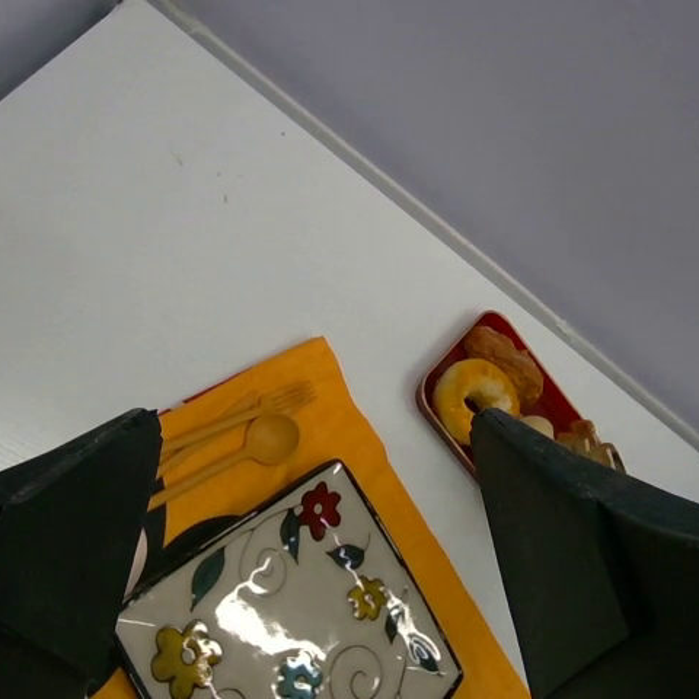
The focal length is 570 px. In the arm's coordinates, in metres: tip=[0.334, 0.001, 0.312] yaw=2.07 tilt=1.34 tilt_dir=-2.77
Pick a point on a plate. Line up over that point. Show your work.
Plate: pixel (302, 605)
Where the gripper would land: (118, 535)
Gap right in the image ≈ 0.136 m
Gap up in the image ≈ -0.043 m
Image right, in the arm's axes = (cos(yaw), sin(yaw)) = (cos(2.07), sin(2.07)) = (-0.479, 0.878)
Image up, in the arm's axes = (-sin(yaw), cos(yaw)) = (-0.878, -0.479)
Move = gap right * image right + gap up * image up = 0.136 * (-0.479, 0.878) + (-0.043) * (-0.878, -0.479) = (-0.027, 0.140) m
Goal = tip + move = (0.334, 0.001) + (-0.027, 0.140) = (0.307, 0.141) m
Distance to move = sqrt((-0.027)^2 + 0.140^2) = 0.143 m
Lined up before the move (within 0.02 m)? 0.143 >= 0.02, so no
